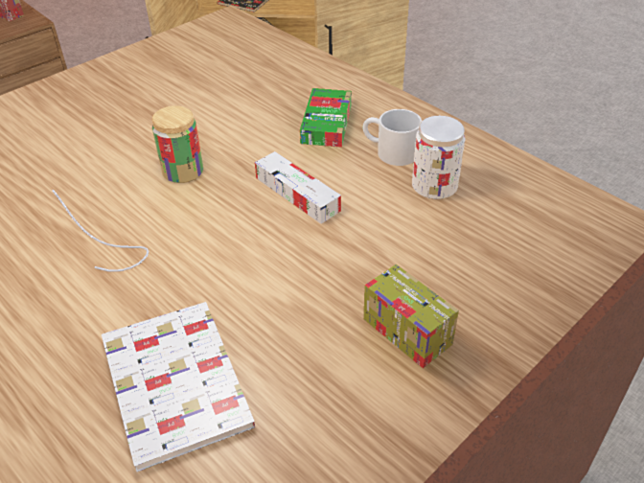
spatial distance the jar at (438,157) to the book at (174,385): 0.59 m
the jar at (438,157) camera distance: 1.23 m
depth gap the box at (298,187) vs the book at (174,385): 0.28 m
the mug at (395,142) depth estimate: 1.34 m
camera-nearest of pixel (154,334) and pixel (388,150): pixel (154,334)
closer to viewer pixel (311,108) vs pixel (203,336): pixel (203,336)
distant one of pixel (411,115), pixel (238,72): pixel (238,72)
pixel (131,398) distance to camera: 0.98 m
